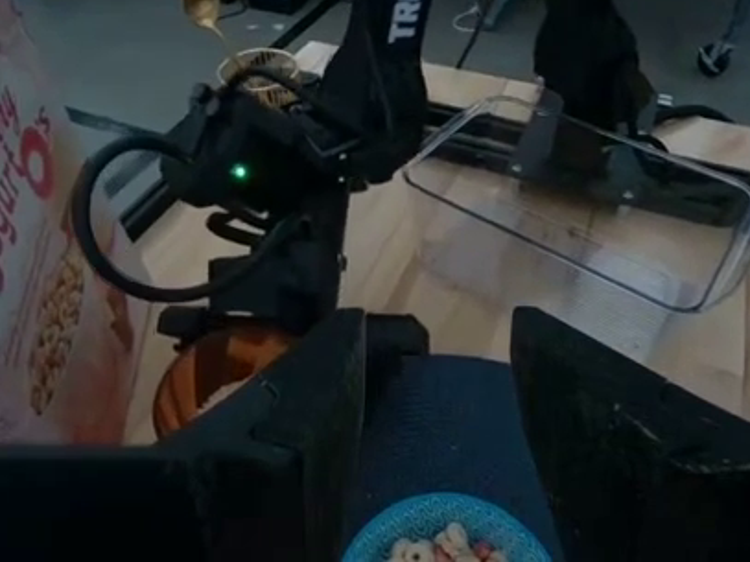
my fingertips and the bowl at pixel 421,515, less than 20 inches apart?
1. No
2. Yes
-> 2.
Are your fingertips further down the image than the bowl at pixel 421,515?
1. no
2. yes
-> 1.
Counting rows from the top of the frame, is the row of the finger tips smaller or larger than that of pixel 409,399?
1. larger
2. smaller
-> 2.
